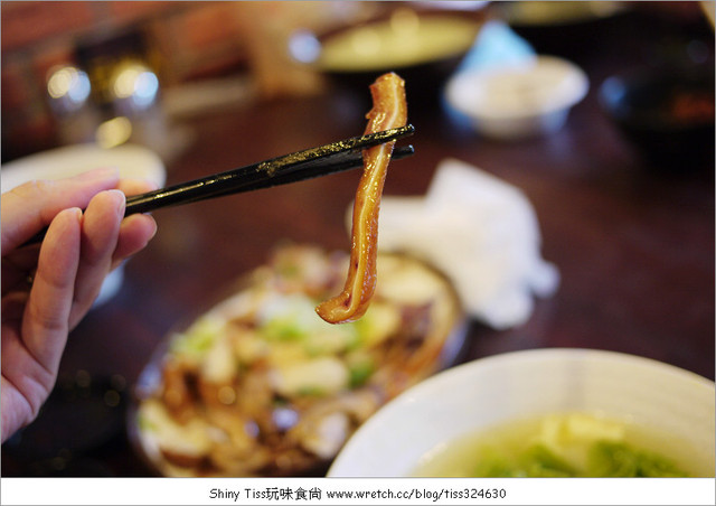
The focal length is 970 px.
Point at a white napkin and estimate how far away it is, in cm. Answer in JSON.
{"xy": [474, 242], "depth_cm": 62.6}
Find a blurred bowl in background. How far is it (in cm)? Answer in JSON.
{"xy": [393, 49], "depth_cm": 102.7}
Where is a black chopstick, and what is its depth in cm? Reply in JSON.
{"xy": [264, 175], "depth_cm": 42.1}
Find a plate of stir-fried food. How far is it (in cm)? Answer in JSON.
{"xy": [291, 367], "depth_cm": 59.6}
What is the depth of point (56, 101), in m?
1.069
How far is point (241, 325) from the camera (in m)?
0.645
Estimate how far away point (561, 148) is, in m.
0.795
